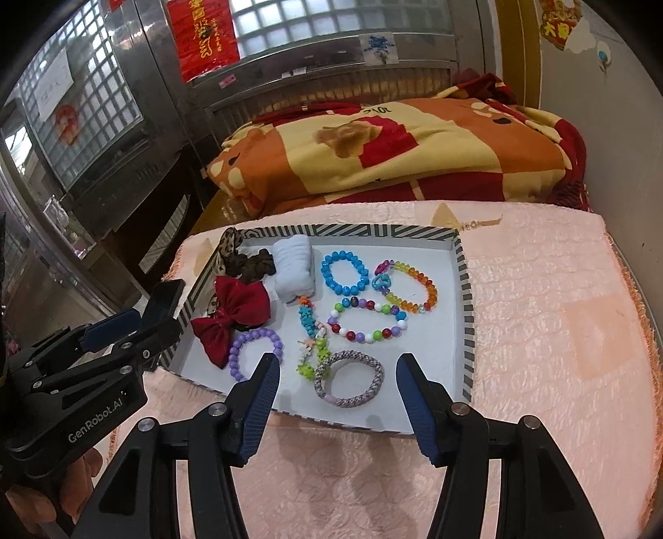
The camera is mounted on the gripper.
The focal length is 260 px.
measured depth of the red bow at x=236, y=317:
10.7 in.
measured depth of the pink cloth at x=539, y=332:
8.3 in.
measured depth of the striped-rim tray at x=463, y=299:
9.2 in.
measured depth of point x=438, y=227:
10.9 in.
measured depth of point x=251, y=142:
14.7 in.
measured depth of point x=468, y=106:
13.1 in.
